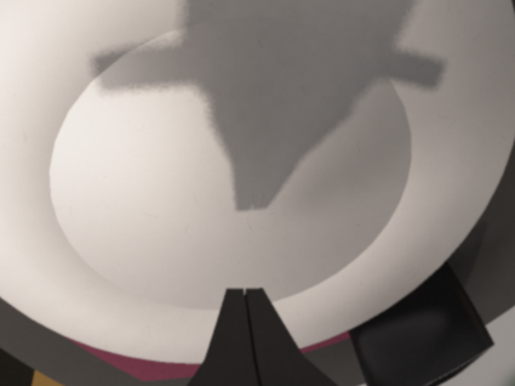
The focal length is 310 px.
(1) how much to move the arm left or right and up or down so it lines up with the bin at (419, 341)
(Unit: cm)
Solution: right by 11.7, then down by 7.8
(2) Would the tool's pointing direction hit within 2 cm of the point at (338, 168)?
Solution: no
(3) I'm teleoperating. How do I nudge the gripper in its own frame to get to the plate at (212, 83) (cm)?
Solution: left by 1.0, then up by 6.6, then forward by 1.0
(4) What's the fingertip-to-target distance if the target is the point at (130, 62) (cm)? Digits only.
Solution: 7.9
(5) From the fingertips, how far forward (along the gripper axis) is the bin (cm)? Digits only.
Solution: 2.6
